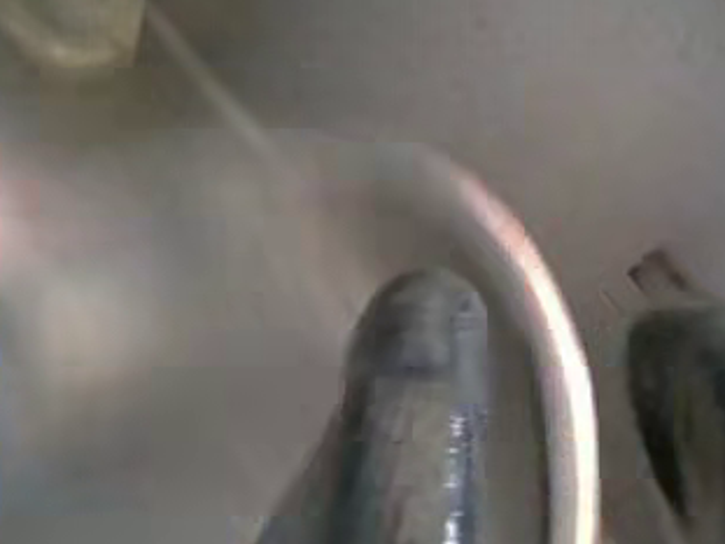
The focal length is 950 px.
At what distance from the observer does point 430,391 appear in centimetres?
7.1

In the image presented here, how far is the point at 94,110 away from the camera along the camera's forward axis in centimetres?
47.9

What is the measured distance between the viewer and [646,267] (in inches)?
13.60

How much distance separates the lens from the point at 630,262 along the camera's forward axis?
0.350 metres

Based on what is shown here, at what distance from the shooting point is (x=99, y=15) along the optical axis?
18.33 inches

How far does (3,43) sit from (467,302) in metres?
0.453

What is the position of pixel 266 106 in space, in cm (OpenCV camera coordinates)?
(-4.8, -8.4, 48.4)

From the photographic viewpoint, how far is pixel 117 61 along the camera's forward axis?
0.486m

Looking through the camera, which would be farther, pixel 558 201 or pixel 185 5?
pixel 185 5

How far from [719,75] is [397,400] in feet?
0.888

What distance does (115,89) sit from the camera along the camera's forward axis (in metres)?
0.491

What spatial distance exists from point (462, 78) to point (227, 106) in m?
0.163

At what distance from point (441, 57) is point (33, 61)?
0.219 meters

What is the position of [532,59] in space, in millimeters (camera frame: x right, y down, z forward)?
(65, -81, 356)

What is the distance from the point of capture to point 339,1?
1.382 feet

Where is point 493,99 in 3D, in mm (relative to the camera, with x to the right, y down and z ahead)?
(53, -70, 376)

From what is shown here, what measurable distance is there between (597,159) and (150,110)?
246 millimetres

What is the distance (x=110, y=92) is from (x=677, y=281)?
0.303 meters

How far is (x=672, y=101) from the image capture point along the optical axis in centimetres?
31.8
